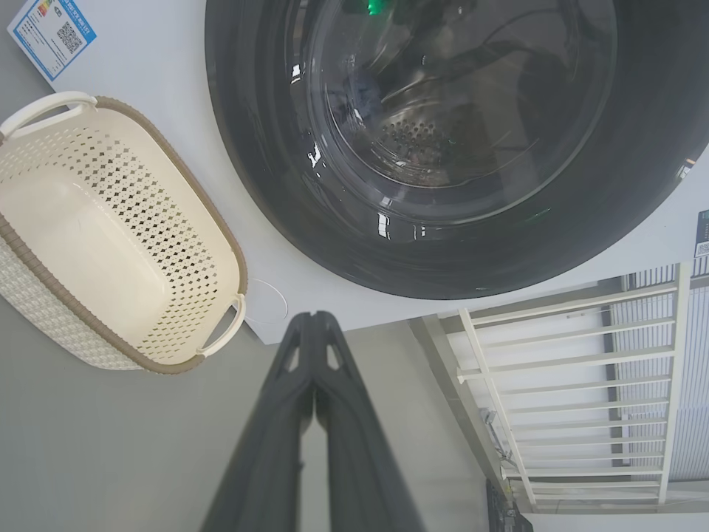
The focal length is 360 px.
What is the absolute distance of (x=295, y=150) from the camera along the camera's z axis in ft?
1.264

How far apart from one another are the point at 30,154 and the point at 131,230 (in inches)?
6.26

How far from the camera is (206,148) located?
1.379ft

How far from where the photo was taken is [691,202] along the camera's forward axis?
1.285 ft

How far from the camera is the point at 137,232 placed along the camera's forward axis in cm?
47.0

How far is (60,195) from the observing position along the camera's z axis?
40.0 cm

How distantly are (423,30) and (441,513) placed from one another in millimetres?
1398

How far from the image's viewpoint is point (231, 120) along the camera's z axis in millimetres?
362

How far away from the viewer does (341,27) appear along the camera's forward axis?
0.351 meters

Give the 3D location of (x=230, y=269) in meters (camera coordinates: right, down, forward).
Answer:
(-0.168, 0.005, 0.480)

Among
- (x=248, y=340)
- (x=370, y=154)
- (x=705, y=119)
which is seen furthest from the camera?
(x=248, y=340)

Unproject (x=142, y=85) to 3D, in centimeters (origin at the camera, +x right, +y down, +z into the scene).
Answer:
(-23.8, -20.3, 37.8)

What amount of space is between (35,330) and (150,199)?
195 millimetres

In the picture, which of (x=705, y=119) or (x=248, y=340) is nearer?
(x=705, y=119)

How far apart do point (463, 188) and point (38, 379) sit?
496mm

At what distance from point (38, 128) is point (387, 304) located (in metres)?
0.457

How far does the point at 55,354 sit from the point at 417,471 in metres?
1.114

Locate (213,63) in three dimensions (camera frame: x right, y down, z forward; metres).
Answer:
(-0.136, -0.196, 0.331)

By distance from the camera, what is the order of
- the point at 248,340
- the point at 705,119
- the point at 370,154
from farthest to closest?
the point at 248,340
the point at 370,154
the point at 705,119

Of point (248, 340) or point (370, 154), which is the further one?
point (248, 340)

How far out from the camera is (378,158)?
0.426m

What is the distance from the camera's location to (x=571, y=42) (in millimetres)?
322
